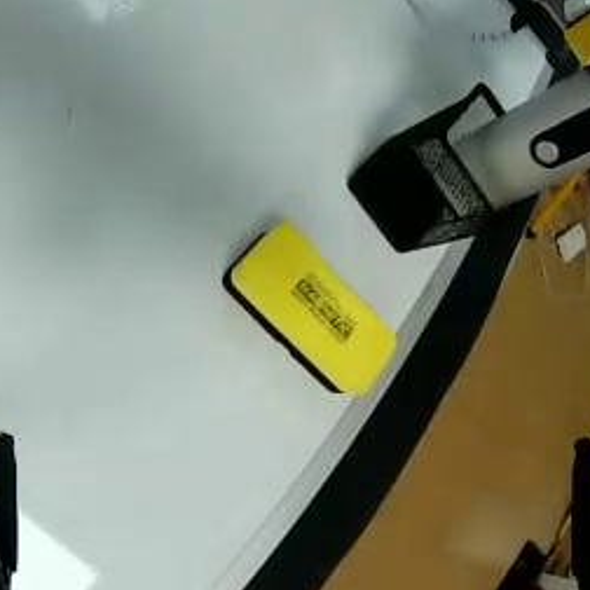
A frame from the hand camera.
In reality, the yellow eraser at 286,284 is 52 mm wide.
